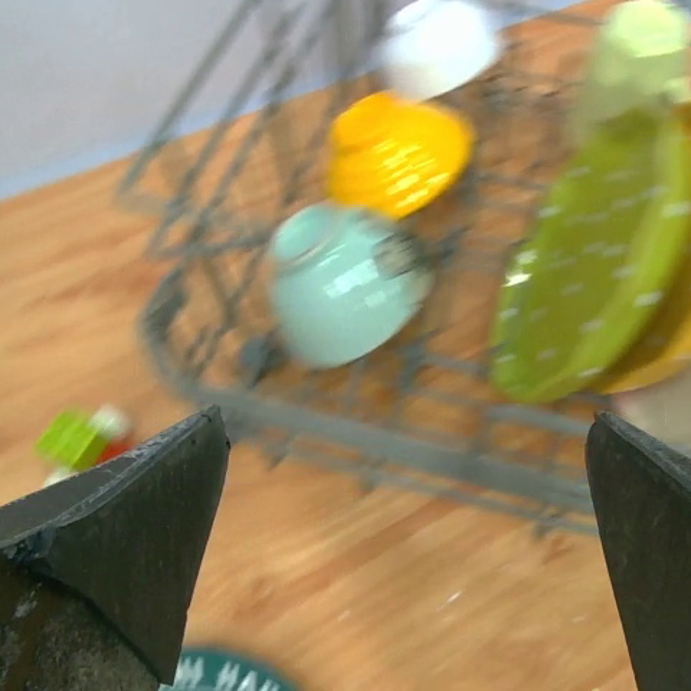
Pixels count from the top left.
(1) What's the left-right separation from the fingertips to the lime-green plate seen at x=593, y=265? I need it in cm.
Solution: right 10.7 cm
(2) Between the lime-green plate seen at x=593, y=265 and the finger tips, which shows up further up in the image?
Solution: the lime-green plate seen at x=593, y=265
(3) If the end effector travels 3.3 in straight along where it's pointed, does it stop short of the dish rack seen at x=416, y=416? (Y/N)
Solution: Y
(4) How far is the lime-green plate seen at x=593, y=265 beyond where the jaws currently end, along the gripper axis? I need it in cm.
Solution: ~18.9 cm
